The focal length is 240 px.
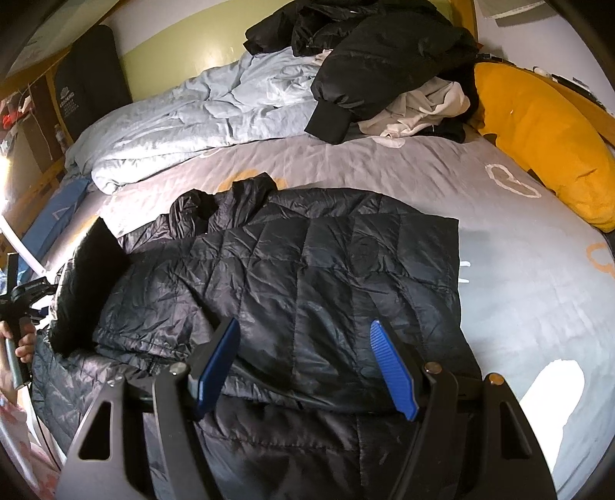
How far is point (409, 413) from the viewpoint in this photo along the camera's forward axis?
0.198 feet

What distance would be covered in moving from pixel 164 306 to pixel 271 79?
65.0 cm

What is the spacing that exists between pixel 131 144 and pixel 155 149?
0.14 meters

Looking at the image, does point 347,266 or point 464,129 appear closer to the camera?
point 347,266

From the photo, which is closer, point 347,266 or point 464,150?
point 347,266

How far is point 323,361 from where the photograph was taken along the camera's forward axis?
15.3cm

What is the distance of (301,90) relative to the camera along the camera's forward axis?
1.657 ft

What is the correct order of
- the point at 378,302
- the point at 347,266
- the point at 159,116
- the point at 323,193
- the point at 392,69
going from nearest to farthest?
1. the point at 378,302
2. the point at 347,266
3. the point at 323,193
4. the point at 392,69
5. the point at 159,116

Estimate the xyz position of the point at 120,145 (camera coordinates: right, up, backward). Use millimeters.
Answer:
(-635, 396, -557)

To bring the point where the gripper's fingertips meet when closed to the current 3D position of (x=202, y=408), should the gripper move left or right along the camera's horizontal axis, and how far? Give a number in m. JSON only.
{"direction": "left", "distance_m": 0.035}

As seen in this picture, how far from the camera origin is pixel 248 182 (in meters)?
0.30

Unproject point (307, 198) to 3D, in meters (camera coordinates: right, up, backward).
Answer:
(0.004, 0.074, -0.280)

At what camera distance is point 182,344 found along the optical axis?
0.613 feet

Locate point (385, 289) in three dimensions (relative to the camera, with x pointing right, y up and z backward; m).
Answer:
(0.068, -0.024, -0.189)

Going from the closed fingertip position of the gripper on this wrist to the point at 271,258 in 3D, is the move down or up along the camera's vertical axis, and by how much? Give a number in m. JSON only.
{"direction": "up", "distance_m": 0.038}

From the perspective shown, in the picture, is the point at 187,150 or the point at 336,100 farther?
the point at 187,150

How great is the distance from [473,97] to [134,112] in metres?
1.17

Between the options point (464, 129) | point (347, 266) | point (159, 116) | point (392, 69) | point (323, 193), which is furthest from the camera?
point (159, 116)

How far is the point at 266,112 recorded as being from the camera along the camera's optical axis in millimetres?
533

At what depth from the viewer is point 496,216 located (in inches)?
9.64

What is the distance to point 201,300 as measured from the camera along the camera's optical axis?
0.22 meters

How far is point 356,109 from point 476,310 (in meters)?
0.43

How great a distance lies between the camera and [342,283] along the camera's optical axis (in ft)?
0.67

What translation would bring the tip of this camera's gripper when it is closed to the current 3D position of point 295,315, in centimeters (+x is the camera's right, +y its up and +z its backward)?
(-0.9, -0.8, -5.9)

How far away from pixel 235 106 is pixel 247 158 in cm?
32.5

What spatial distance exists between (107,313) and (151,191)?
397 millimetres

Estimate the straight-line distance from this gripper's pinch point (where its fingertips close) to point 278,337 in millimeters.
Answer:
54
